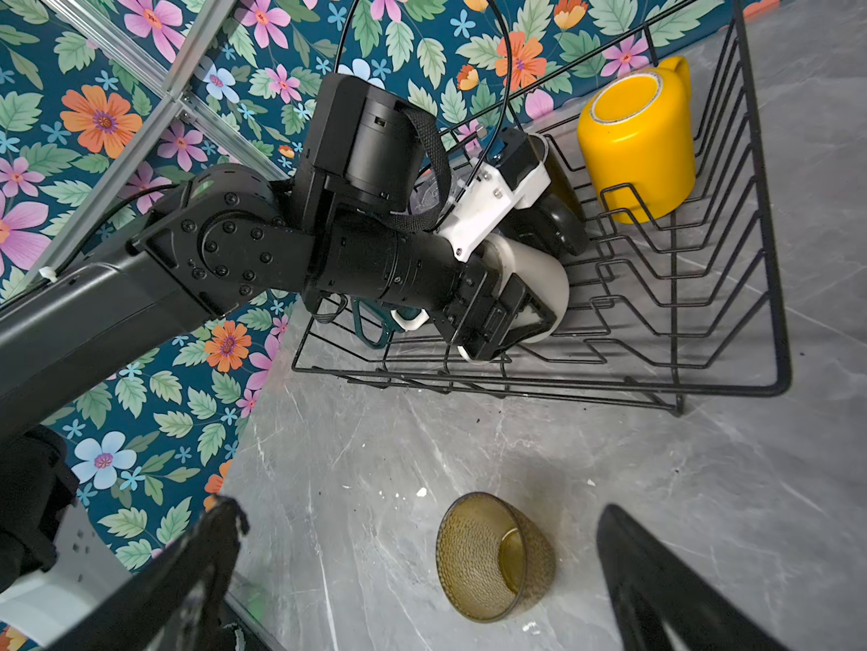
Prompt: To get the dish rack near <671, 327> centred in the shot as soon as possible, should the camera turn left or right?
(A) left
(B) right
Response: (B)

Prompt: Which way should a virtual pan shift the view, left or right, so that the yellow mug drifts toward the centre?
(A) left
(B) right
Response: (B)

